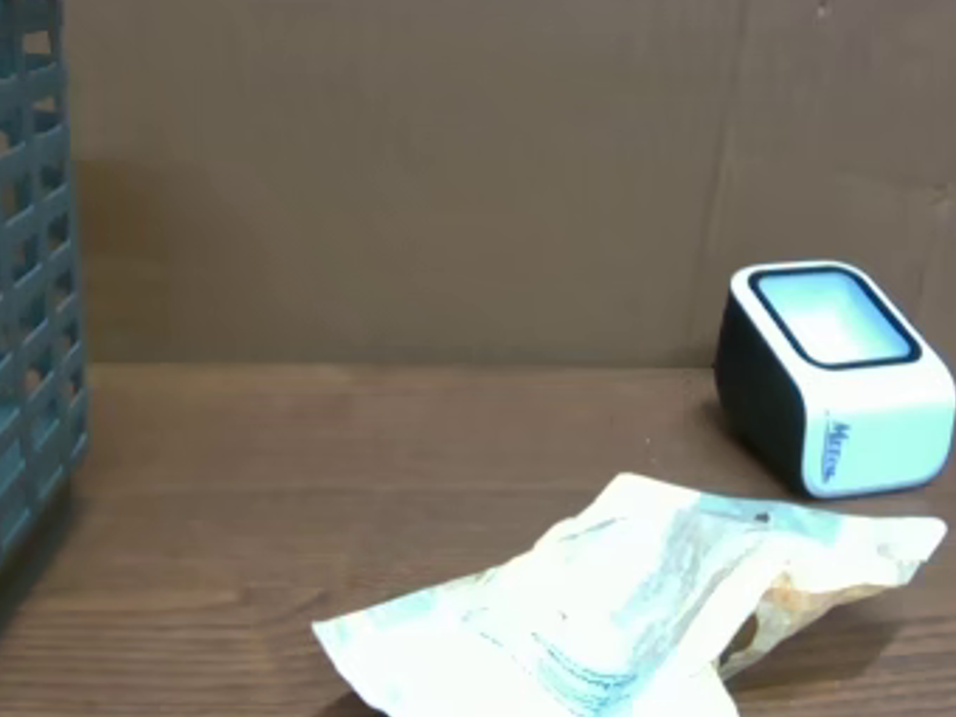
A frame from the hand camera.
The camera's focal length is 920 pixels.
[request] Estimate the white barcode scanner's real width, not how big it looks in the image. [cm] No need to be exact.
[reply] 12
